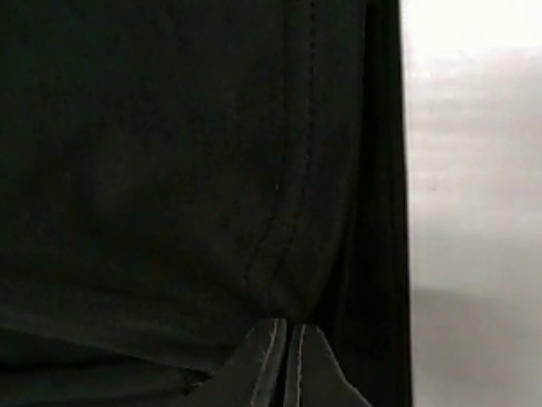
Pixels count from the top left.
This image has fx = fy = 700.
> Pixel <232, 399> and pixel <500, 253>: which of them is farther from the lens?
pixel <500, 253>
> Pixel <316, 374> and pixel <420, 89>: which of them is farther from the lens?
pixel <420, 89>
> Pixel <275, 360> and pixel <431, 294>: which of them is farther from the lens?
pixel <431, 294>
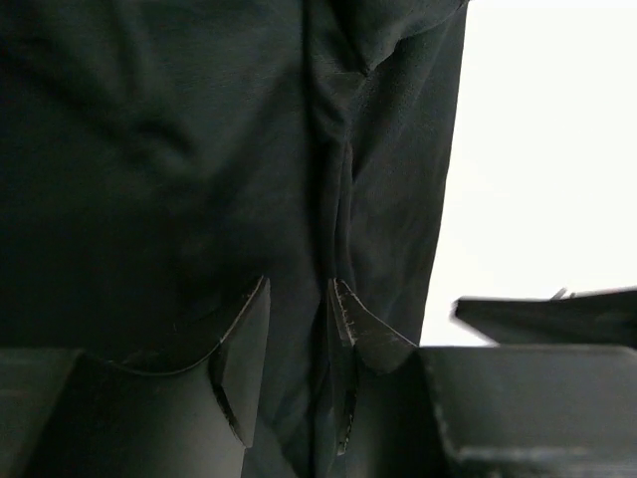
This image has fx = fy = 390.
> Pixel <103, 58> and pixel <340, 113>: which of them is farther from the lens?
pixel <340, 113>
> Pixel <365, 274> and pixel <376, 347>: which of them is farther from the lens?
pixel <365, 274>
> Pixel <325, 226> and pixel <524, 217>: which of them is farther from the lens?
pixel <524, 217>
